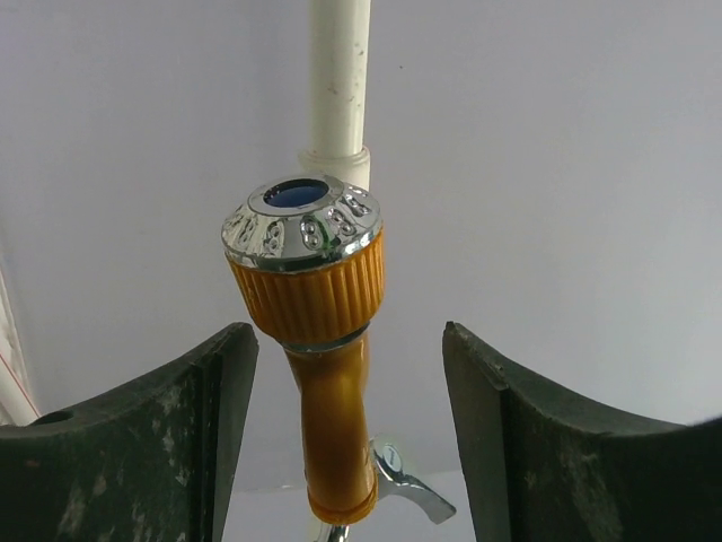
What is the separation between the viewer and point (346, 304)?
0.101 m

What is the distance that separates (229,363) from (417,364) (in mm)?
564

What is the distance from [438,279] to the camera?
619mm

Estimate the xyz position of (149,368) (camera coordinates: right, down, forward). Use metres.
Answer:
(-0.301, 0.132, 0.615)

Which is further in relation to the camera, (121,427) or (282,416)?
(282,416)

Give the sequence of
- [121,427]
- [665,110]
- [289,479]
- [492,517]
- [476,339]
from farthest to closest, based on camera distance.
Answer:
[289,479] → [665,110] → [476,339] → [492,517] → [121,427]

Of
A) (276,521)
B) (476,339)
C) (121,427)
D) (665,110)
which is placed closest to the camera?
(121,427)

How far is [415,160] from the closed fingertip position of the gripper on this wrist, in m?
0.450

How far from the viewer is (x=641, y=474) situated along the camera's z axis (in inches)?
1.83

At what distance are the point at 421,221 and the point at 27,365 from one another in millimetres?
555

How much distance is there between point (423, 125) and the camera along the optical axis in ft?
1.803

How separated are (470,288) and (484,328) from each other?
6.8cm

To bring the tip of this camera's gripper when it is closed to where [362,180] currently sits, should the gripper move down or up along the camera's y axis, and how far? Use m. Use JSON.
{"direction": "up", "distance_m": 0.062}

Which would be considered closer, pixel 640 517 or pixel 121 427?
pixel 640 517

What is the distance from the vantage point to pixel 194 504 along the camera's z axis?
95 millimetres

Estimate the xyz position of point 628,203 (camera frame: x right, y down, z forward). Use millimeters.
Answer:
(371, -99, 615)

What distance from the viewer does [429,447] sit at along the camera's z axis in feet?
2.339

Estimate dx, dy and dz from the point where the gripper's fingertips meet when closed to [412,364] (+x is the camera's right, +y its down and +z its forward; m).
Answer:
(0.077, 0.114, 0.510)

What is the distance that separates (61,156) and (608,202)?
0.703 meters

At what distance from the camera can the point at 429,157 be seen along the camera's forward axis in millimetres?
563

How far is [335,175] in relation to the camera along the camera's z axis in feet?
0.636

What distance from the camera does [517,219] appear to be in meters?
0.605

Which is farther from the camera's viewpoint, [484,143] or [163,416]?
[484,143]

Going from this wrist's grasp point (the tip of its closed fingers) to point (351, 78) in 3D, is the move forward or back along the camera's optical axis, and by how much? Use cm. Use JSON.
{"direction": "forward", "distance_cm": 2.6}

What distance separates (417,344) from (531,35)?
42.8 centimetres

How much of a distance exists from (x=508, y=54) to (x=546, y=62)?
0.051 metres

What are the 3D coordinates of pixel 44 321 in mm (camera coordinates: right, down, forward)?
(-417, 61, 570)
